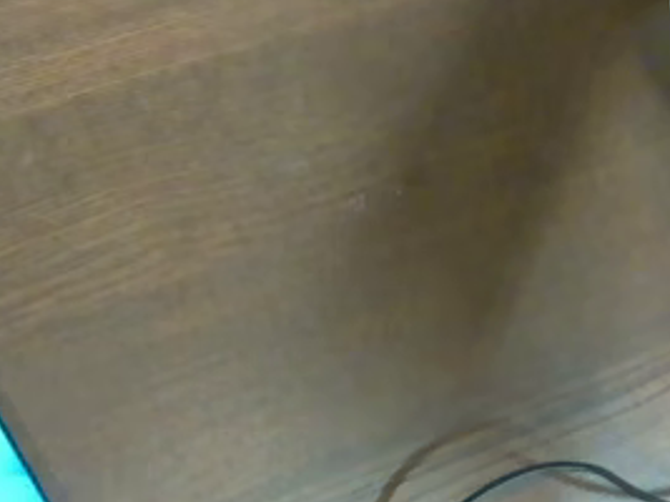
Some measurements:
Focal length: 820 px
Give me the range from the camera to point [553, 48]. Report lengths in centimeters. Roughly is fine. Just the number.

56

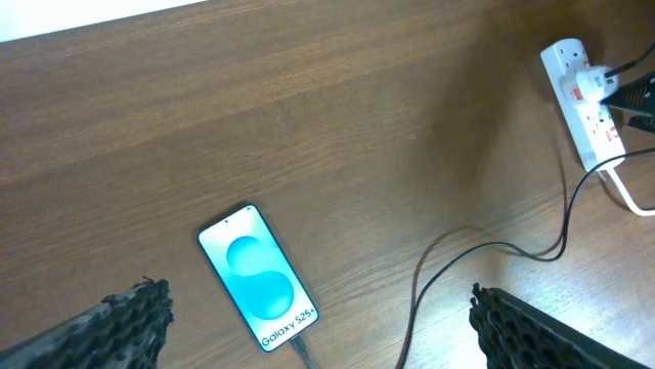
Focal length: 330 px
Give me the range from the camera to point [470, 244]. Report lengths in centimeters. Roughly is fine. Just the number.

46

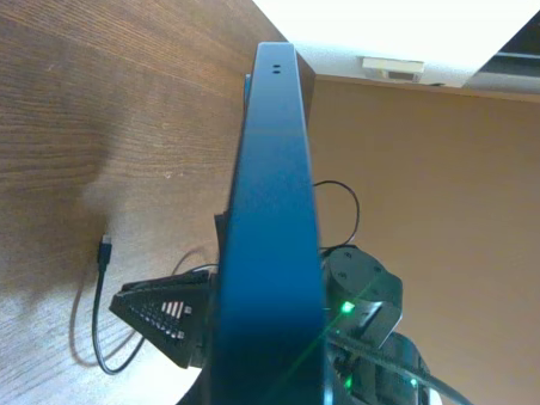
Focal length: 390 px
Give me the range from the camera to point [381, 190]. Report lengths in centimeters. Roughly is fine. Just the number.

101

